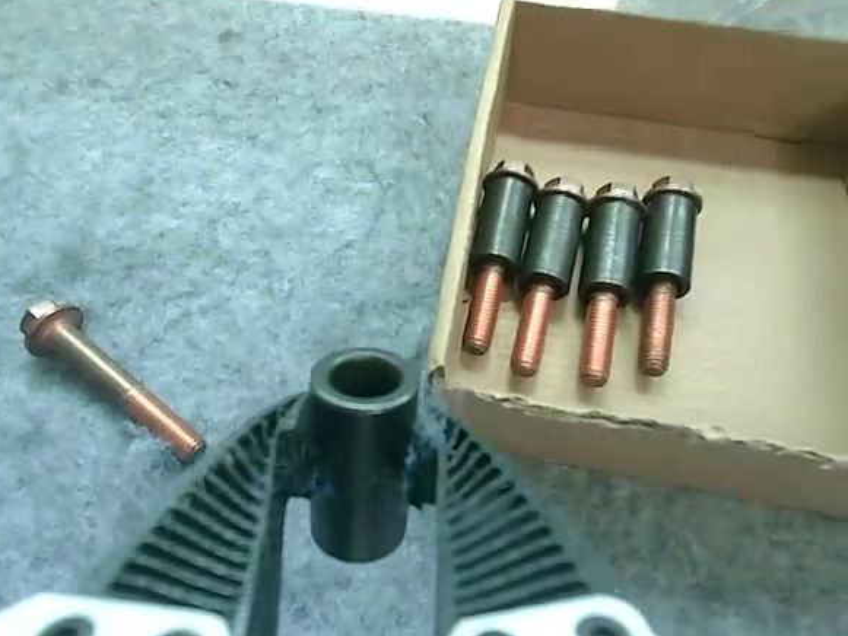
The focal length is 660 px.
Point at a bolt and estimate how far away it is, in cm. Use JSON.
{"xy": [51, 324], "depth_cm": 21.7}
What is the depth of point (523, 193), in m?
0.237
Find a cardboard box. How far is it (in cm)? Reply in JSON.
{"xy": [600, 98], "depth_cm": 27.0}
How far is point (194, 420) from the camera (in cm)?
21.4
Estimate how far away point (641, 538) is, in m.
0.195
